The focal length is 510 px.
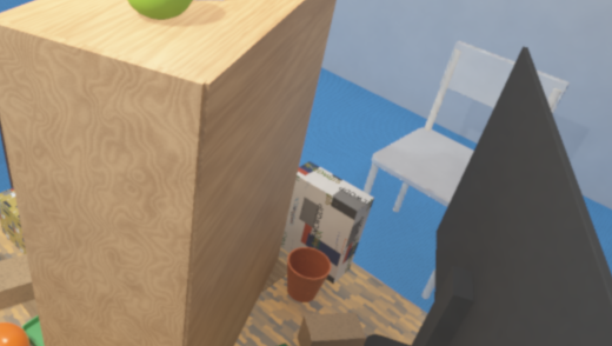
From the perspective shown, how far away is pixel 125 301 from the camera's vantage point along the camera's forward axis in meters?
0.521

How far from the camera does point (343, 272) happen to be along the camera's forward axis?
3.405 ft

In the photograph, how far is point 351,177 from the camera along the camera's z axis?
8.901 feet

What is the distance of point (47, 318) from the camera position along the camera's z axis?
1.934ft

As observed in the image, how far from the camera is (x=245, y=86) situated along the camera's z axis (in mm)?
447

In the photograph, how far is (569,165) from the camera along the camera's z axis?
1.746 feet

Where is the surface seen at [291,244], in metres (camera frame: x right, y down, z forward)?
(-0.032, 0.147, 1.053)

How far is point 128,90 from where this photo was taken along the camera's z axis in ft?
1.235

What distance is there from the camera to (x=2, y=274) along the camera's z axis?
2.657 feet

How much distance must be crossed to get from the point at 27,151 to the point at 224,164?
0.610 feet

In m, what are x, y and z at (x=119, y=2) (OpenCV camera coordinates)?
(-0.176, -0.161, 0.462)

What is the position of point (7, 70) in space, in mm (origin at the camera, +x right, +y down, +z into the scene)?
(-252, -88, 400)

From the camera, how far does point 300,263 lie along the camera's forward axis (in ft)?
3.250
